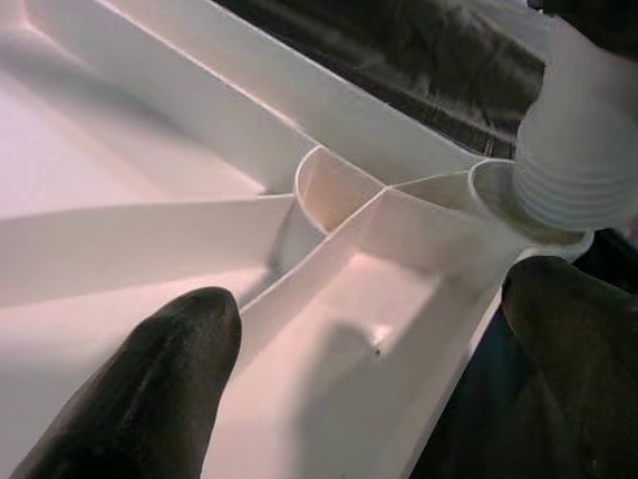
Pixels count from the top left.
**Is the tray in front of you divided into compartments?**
Yes, it is.

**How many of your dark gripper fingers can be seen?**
Two of your dark gripper fingers can be seen.

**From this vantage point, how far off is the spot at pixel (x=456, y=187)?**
173 mm

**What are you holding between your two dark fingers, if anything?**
Nothing; they're apart.

